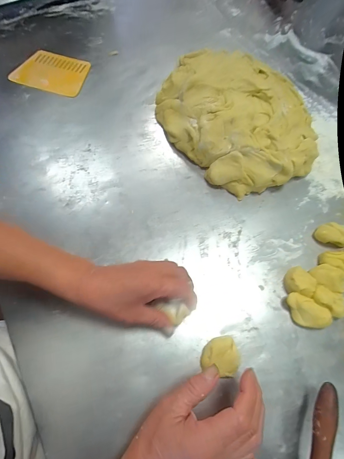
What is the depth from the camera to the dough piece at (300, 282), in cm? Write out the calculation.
Edges: (283, 282), (317, 282)
True size across the view ≈ 5.0 cm
Size in pixels = 317 − 283 = 34 px
Focal length ≈ 250 px
Depth = focal length × true size / size in pixels = 250 × 5.0 / 34 = 36.8 cm
